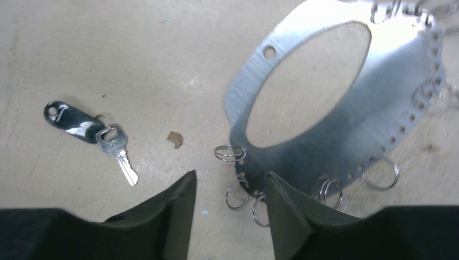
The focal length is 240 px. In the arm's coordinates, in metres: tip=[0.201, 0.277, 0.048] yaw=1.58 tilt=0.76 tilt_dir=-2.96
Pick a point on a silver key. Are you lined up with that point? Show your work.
Silver key: pixel (112, 143)
Going straight down, the gripper lands at: (238, 163)
Offset right in the picture ≈ -0.104 m
Offset up in the picture ≈ 0.015 m
Picture right, in the arm's axes = (cos(yaw), sin(yaw)) = (cos(1.58), sin(1.58)) = (-0.009, 1.000)
Picture up, in the arm's axes = (-sin(yaw), cos(yaw)) = (-1.000, -0.009)
Move = offset right * picture right + offset up * picture up = -0.104 * (-0.009, 1.000) + 0.015 * (-1.000, -0.009) = (-0.014, -0.104) m
Goal = tip + move = (0.201, 0.277) + (-0.014, -0.104) = (0.187, 0.173) m
Length of the move = sqrt((-0.014)^2 + (-0.104)^2) = 0.105 m
Lined up (within 0.02 m)? 0.105 >= 0.02, so no
